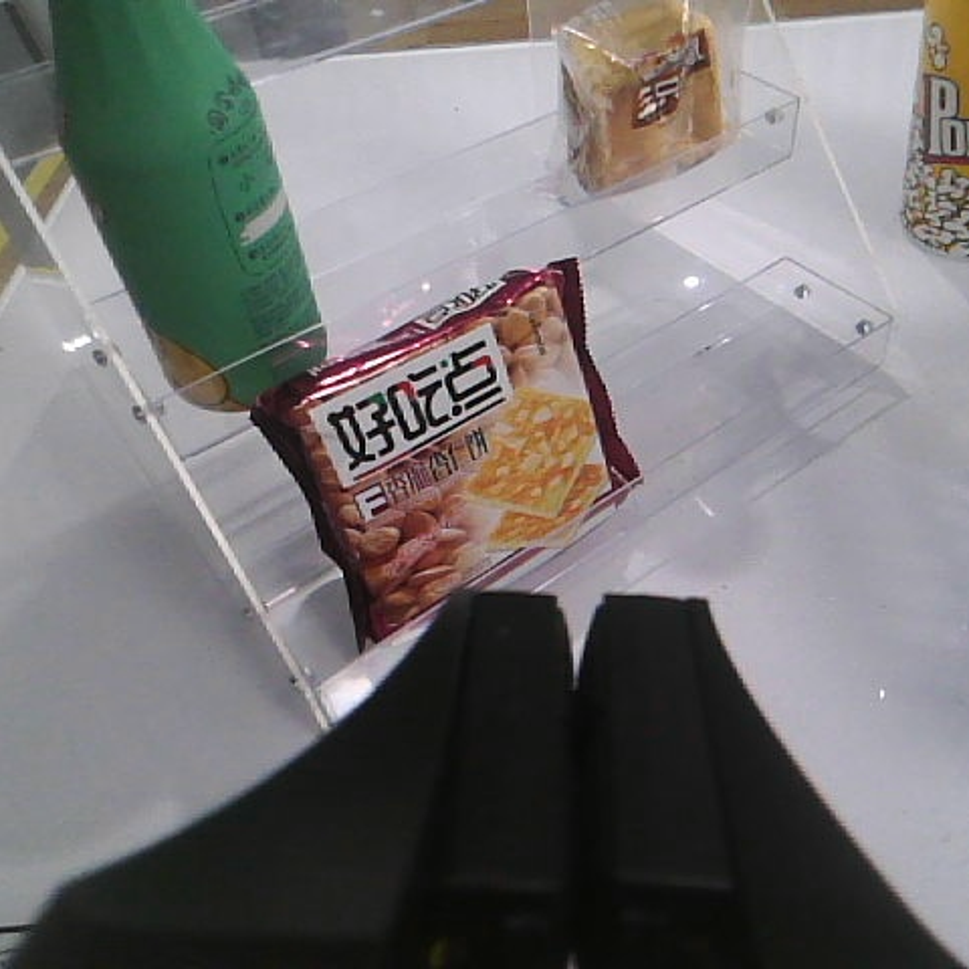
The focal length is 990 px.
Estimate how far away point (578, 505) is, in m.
0.448
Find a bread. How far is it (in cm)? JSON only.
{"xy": [640, 93], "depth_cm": 44.4}
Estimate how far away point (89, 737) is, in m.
0.411
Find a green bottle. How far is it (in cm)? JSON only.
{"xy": [186, 192], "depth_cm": 33.0}
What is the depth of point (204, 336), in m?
0.368
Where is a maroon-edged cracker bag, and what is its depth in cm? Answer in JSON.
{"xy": [465, 449], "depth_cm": 40.0}
